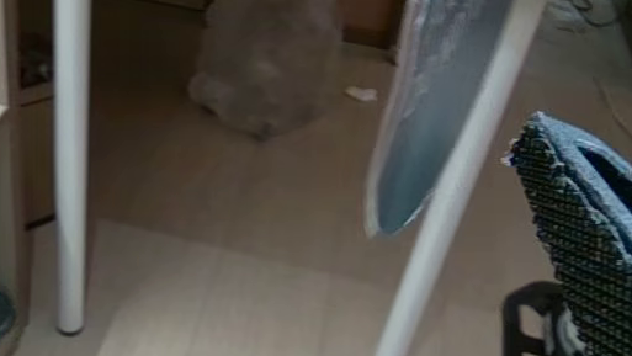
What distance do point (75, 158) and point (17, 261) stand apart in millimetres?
195

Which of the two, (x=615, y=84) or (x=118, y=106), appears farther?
(x=615, y=84)

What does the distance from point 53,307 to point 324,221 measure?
52.6 cm

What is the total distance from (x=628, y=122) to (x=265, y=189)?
3.390 feet

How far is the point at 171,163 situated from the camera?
1520 mm

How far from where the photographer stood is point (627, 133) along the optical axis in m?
2.053

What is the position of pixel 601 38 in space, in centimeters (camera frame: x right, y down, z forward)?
(81.5, -40.6, 249.2)

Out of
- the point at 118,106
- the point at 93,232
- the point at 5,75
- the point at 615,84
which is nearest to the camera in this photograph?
the point at 5,75

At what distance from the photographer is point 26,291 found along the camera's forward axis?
114.8cm

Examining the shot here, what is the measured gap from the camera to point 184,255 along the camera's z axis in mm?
1339

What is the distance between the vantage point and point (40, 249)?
1256 millimetres

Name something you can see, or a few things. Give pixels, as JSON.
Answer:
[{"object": "sign", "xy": [449, 11]}]

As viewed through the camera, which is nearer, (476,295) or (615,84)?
(476,295)

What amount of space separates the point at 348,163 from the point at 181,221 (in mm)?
405

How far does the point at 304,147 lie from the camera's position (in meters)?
1.658

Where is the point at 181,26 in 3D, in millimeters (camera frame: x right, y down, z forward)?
(-325, -366, 1912)

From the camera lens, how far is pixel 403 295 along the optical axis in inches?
41.85

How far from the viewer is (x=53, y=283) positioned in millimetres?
1226
